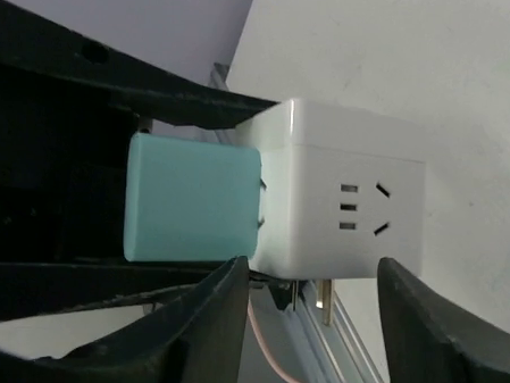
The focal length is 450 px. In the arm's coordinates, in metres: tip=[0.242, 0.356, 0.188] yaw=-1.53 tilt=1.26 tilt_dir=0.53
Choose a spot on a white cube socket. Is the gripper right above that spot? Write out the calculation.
White cube socket: at (342, 200)
Spot straight below the gripper: (312, 266)
Gap right in the picture ≈ 0.010 m
Gap up in the picture ≈ 0.022 m
Picture right, in the arm's axes = (cos(yaw), sin(yaw)) = (cos(-1.53), sin(-1.53)) = (0.041, -0.999)
Picture up, in the arm's axes = (-sin(yaw), cos(yaw)) = (0.999, 0.041)
Move = gap right * picture right + gap up * picture up = 0.010 * (0.041, -0.999) + 0.022 * (0.999, 0.041) = (0.022, -0.009) m
New position = tip + move = (0.242, 0.356) + (0.022, -0.009) = (0.264, 0.347) m
Distance to move = sqrt(0.022^2 + (-0.009)^2) = 0.024 m
Lined up (within 0.02 m)? 0.024 >= 0.02, so no
